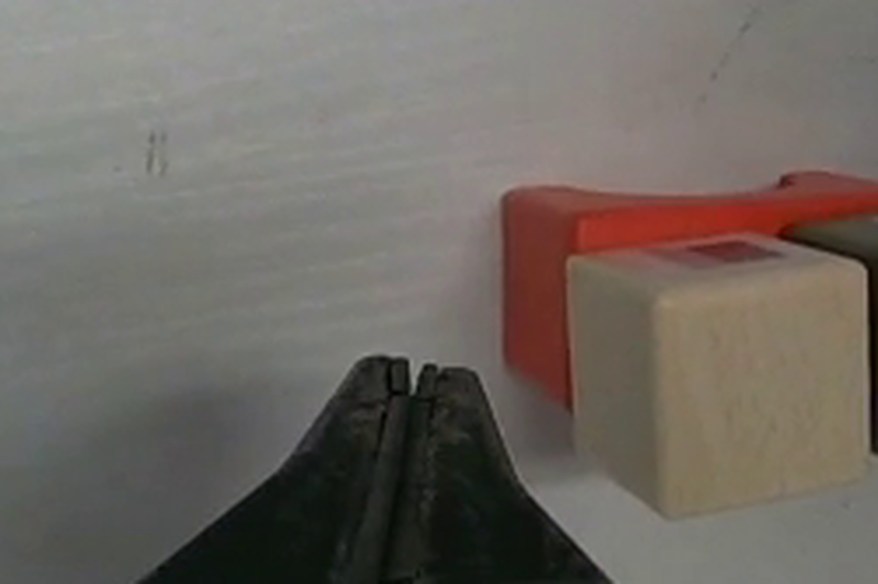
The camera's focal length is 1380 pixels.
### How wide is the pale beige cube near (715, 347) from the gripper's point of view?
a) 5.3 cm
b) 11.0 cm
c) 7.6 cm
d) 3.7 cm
d

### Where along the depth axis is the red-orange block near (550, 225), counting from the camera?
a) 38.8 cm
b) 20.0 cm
b

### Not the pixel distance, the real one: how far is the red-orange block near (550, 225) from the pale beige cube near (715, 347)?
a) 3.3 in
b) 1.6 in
b

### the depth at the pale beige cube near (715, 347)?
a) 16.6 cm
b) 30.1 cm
a

